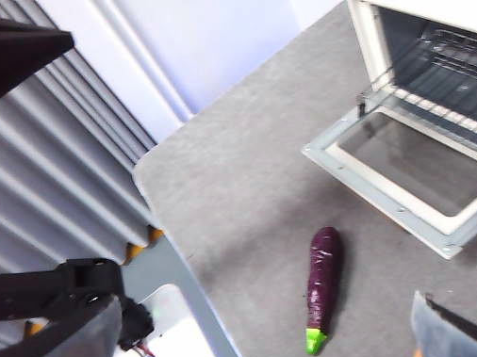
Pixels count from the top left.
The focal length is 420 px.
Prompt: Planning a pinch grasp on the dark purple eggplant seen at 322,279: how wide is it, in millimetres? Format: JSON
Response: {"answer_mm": 42}

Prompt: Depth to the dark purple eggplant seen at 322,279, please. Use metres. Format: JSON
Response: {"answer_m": 0.527}

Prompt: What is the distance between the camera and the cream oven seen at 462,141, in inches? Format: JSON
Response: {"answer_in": 21.8}

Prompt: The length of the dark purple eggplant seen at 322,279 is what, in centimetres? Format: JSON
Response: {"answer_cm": 16.0}

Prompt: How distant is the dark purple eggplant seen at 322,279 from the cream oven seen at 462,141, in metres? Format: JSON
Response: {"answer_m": 0.256}

